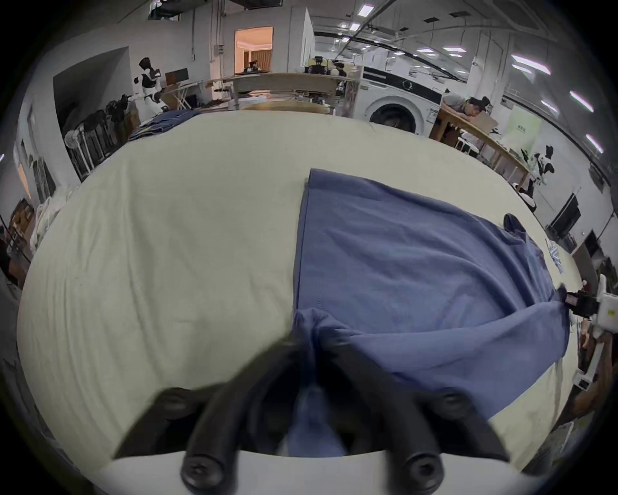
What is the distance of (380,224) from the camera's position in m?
0.213

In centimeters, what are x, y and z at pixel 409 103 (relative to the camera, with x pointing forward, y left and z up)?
(82.1, -64.3, 92.7)

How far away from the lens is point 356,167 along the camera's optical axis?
12.19 inches

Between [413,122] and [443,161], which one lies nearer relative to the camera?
[443,161]

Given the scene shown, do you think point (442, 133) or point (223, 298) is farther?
point (442, 133)

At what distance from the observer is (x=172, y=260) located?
0.515 feet

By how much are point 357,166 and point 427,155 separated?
0.344 m

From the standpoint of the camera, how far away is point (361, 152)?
1.192ft

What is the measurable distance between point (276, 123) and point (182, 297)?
1.754 ft

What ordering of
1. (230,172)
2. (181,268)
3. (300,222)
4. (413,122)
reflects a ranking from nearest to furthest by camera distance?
(181,268) → (300,222) → (230,172) → (413,122)

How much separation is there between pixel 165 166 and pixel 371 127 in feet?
2.176

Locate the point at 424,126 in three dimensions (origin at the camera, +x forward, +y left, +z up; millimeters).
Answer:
(933, -800, 848)

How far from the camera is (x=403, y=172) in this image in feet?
1.083

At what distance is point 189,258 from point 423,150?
2.286ft

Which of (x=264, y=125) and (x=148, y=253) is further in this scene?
(x=264, y=125)

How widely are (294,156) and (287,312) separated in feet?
0.923

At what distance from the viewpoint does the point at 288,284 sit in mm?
158

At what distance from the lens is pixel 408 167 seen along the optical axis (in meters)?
0.357

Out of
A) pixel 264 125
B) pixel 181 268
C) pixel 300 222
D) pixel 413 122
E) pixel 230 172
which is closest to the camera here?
pixel 181 268

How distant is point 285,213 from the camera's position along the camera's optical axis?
0.697 ft

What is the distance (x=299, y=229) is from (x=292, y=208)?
0.036 m

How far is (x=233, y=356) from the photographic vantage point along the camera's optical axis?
0.115m

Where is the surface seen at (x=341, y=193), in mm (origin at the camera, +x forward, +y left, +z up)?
(248, -44, 77)
